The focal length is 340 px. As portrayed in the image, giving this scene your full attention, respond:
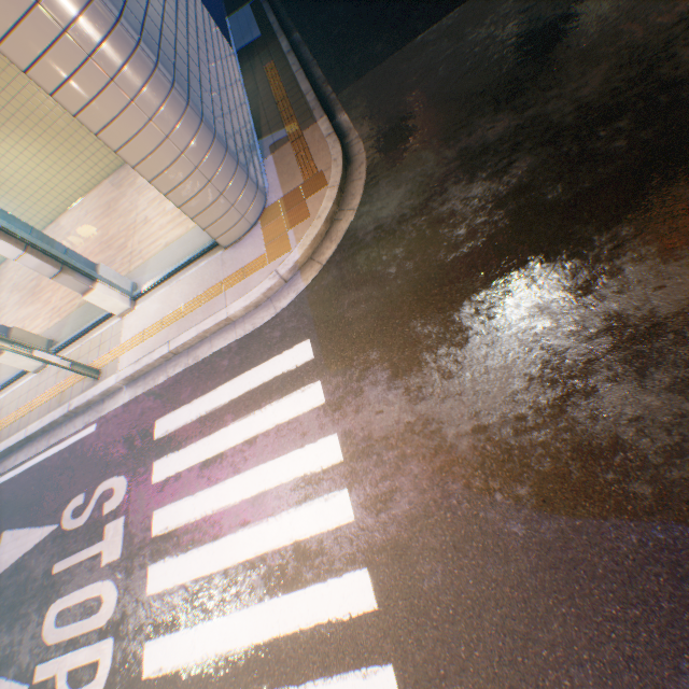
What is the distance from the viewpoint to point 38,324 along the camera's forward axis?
31.2 feet

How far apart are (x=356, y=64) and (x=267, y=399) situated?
7999 mm

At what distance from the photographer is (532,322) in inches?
150

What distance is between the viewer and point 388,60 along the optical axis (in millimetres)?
7422

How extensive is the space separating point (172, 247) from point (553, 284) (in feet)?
24.9

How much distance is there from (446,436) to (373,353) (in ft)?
4.63

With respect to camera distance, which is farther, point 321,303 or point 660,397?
point 321,303

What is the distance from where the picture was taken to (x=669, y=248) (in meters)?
3.51

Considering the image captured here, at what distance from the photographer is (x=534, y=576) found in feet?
9.62

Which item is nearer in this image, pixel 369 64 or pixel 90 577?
pixel 90 577

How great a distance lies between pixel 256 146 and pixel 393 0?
5.05 m

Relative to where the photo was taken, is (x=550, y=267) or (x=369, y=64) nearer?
(x=550, y=267)

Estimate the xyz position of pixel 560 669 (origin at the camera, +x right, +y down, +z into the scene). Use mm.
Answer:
(1657, 2492, 2645)

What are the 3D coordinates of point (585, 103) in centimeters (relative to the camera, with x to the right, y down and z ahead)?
(328, -328, 469)

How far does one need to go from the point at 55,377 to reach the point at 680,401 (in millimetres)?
10596

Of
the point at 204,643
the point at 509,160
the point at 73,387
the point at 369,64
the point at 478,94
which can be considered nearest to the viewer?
the point at 204,643

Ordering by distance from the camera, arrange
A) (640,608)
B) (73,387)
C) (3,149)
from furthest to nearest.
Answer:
(3,149)
(73,387)
(640,608)

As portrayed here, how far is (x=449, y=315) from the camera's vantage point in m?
4.29

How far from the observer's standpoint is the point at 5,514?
6.81 metres

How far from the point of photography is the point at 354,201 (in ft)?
19.6

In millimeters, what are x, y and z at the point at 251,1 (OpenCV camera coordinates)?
(-3584, -13196, 13258)

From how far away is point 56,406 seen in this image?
7234 mm

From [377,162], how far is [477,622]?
6.53 m
